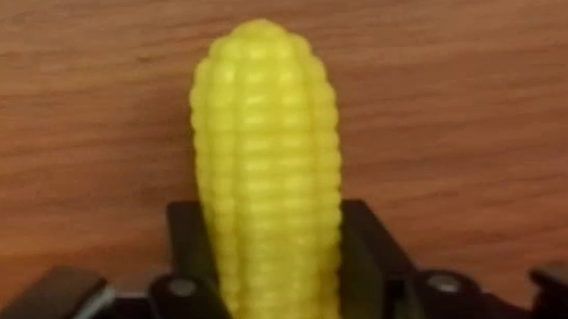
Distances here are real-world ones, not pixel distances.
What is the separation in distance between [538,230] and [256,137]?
101mm

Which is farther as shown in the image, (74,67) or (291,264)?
(74,67)

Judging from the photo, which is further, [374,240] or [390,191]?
[390,191]

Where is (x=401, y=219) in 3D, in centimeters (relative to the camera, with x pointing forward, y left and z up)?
(21.5, -3.1, -1.6)

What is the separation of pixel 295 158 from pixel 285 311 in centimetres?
3.1

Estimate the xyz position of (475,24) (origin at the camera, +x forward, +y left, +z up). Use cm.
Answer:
(21.4, -4.9, 3.5)

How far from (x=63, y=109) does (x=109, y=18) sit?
0.090 feet

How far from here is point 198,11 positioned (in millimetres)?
202

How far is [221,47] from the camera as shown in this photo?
0.529 ft

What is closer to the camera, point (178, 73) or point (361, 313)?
point (361, 313)

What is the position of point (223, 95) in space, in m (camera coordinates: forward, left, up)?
(0.157, 0.013, 0.013)

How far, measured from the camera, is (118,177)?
20.2 cm

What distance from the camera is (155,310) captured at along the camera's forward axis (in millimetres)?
120

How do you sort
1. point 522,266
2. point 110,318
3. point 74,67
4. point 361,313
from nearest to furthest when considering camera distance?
point 110,318, point 361,313, point 74,67, point 522,266

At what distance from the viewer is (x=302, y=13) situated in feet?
0.677

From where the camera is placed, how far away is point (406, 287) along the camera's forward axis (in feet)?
0.432

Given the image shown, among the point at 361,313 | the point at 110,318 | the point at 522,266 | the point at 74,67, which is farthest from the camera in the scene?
the point at 522,266

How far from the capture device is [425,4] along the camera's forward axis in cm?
21.1

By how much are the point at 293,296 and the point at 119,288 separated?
66 mm

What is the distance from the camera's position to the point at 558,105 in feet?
0.720

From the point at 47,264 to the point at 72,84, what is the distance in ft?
0.162

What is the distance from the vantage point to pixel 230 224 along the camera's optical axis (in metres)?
0.158
